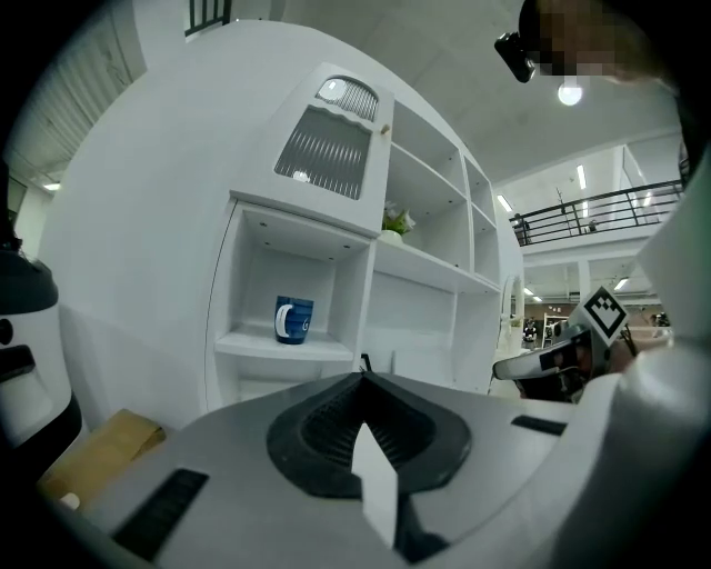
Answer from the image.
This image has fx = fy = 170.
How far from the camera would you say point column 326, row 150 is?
Approximately 303 millimetres.
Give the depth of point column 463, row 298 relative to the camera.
Point column 463, row 298 sits about 815 millimetres away.
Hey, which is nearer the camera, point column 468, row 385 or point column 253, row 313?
Looks like point column 253, row 313.
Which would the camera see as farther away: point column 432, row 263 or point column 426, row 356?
Farther: point column 426, row 356
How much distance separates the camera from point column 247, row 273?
Depth: 391 millimetres.
